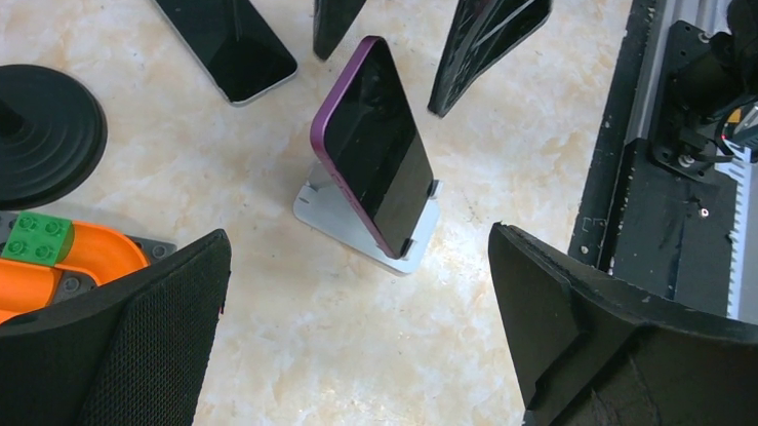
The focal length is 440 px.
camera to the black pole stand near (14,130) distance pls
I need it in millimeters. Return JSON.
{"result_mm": 308}
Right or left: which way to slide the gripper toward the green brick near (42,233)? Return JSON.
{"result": "left"}
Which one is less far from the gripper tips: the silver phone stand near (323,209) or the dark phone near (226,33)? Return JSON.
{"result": "silver phone stand"}
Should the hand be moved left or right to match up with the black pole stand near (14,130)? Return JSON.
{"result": "left"}
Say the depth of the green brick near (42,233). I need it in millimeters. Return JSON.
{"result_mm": 284}
